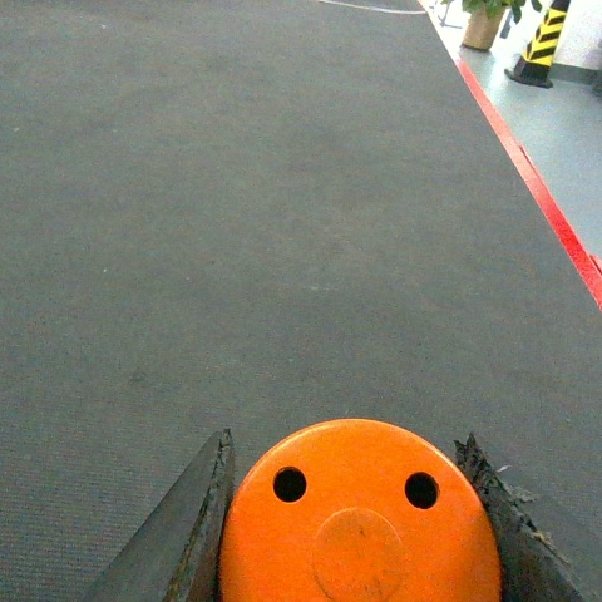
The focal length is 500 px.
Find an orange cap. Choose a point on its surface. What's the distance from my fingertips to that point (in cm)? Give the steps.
Where the fingertips would meet: pixel (336, 425), depth ≈ 10.1 cm
Orange cap: pixel (353, 513), depth ≈ 7.9 cm
Forward = object depth − fingertip depth = 7.9 − 10.1 = -2.2 cm
Right of the fingertips ≈ 0.1 cm
Down from the fingertips ≈ 0.9 cm
Straight-line distance = √(forward² + right² + down²) = √((-2.2)² + 0.1² + 0.9²) = 2.4 cm
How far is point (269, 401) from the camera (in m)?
0.327
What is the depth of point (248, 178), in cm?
53.8
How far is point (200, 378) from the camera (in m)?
0.333
